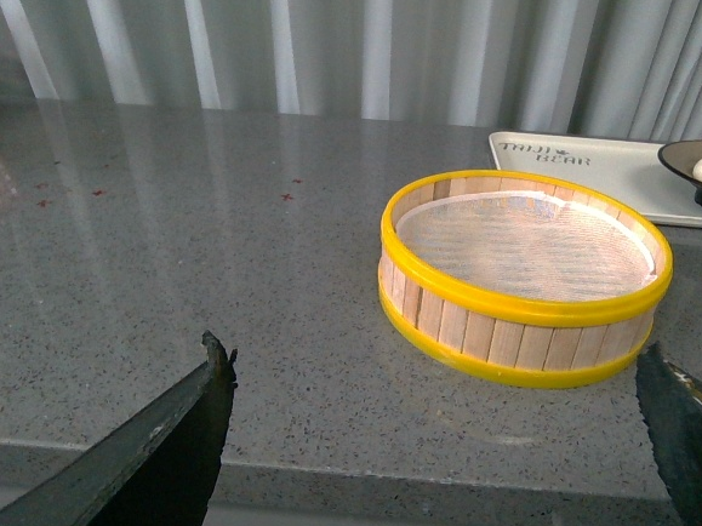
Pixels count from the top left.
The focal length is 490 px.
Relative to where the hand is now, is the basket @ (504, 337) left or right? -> right
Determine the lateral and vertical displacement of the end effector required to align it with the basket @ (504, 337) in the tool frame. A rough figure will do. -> right 0.06 m, down 0.12 m
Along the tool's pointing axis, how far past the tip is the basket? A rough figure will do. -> about 0.16 m
